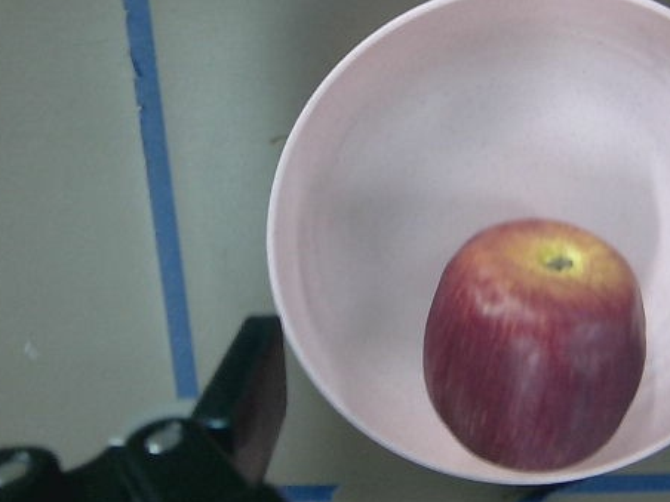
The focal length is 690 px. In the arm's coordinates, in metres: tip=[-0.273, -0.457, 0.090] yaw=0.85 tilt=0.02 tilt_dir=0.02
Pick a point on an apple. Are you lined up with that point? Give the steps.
Apple: pixel (535, 328)
Going straight down, the gripper lands at: (472, 196)
Gap right in the image ≈ 0.017 m
Gap up in the image ≈ -0.022 m
Image right, in the arm's axes = (cos(yaw), sin(yaw)) = (cos(0.85), sin(0.85)) = (0.660, 0.751)
Image up, in the arm's axes = (-sin(yaw), cos(yaw)) = (-0.751, 0.660)
Move = gap right × image right + gap up × image up = 0.017 × (0.660, 0.751) + (-0.022) × (-0.751, 0.660) = (0.028, -0.002) m
Target = tip + move = (-0.273, -0.457) + (0.028, -0.002) = (-0.245, -0.459) m
Length of the move = √(0.028² + (-0.002)²) = 0.028 m
Lined up (within 0.02 m)? 0.028 ≥ 0.02, so no
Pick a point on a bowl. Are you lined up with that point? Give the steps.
Bowl: pixel (568, 99)
Going straight down, the gripper lands at: (472, 196)
Gap right in the image ≈ 0.037 m
Gap up in the image ≈ 0.038 m
Image right, in the arm's axes = (cos(yaw), sin(yaw)) = (cos(0.85), sin(0.85)) = (0.660, 0.751)
Image up, in the arm's axes = (-sin(yaw), cos(yaw)) = (-0.751, 0.660)
Move = gap right × image right + gap up × image up = 0.037 × (0.660, 0.751) + 0.038 × (-0.751, 0.660) = (-0.004, 0.053) m
Target = tip + move = (-0.273, -0.457) + (-0.004, 0.053) = (-0.277, -0.404) m
Length of the move = √((-0.004)² + 0.053²) = 0.053 m
Lined up (within 0.02 m)? 0.053 ≥ 0.02, so no
